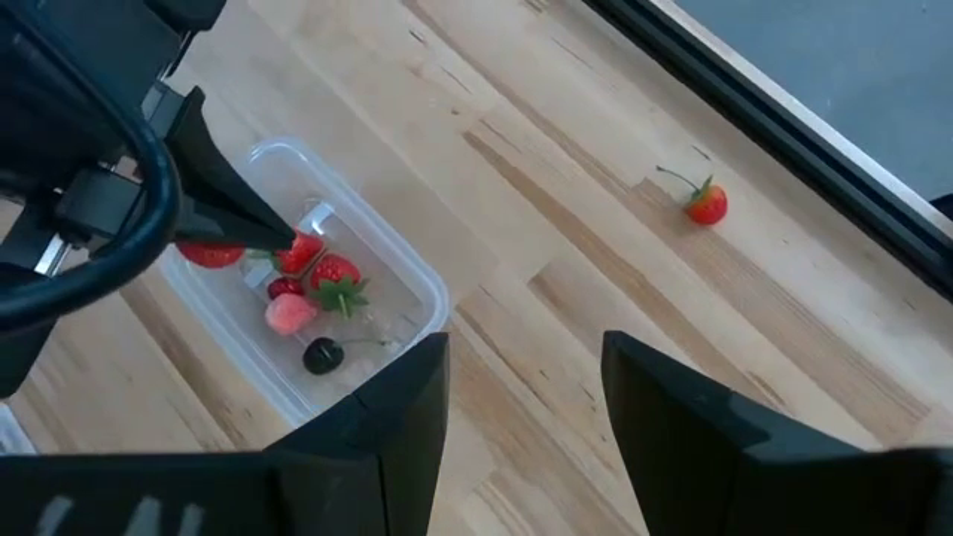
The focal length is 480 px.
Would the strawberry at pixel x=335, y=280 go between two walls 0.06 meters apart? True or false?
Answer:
true
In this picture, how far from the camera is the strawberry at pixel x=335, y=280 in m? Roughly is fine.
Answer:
0.32
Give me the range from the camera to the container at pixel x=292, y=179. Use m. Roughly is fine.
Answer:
0.36
